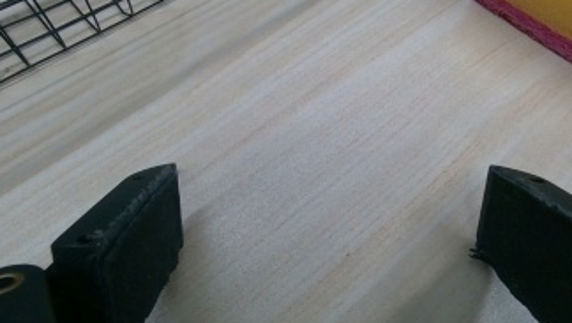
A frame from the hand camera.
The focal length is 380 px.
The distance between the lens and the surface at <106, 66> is fourteen centimetres.
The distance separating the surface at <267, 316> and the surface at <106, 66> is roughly ten centimetres.
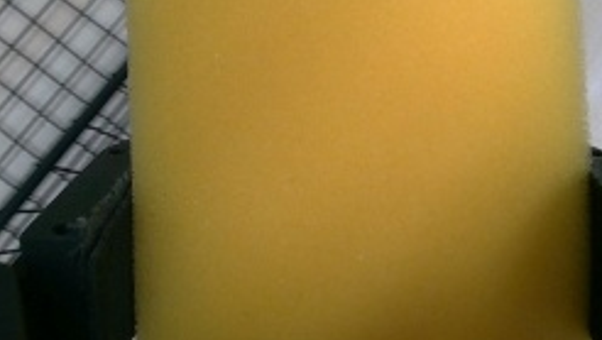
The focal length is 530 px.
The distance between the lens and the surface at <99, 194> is seven centimetres.
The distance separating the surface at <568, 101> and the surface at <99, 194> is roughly seven centimetres.
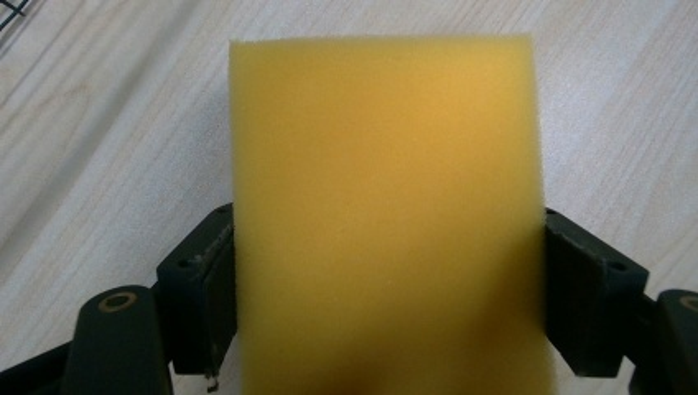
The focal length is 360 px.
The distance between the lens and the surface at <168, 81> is eleven centimetres.
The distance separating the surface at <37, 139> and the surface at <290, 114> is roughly eight centimetres.
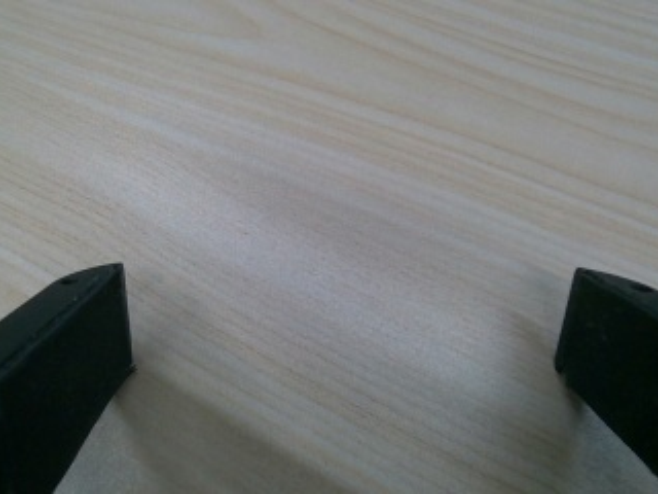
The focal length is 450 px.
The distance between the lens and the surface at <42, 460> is six centimetres.
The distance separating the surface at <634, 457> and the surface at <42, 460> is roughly thirteen centimetres.
